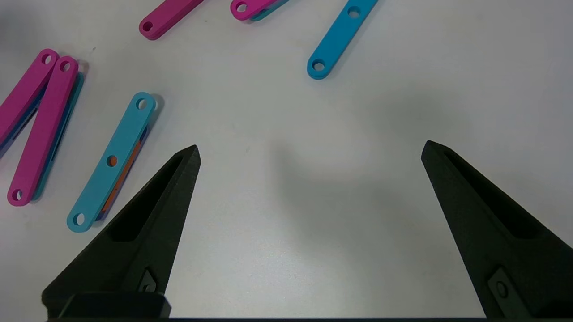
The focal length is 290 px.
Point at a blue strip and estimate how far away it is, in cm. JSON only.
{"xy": [333, 45], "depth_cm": 21.9}
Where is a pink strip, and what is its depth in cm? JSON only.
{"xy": [60, 84], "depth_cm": 24.1}
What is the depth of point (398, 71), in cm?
21.8
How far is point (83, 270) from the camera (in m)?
0.07
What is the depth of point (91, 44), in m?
0.26
